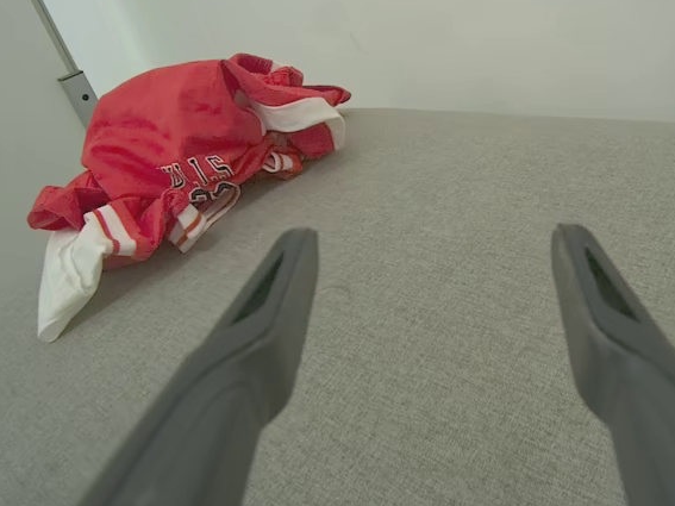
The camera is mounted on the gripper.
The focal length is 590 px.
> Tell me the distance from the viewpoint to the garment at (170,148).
418 mm
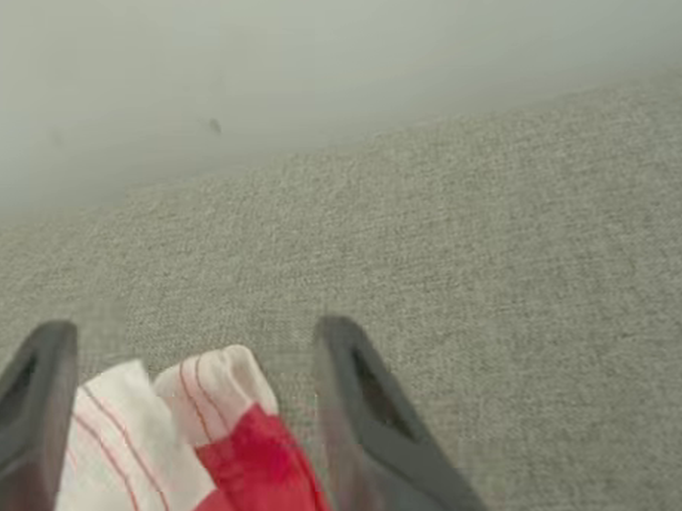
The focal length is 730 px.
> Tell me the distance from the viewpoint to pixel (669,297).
150 mm
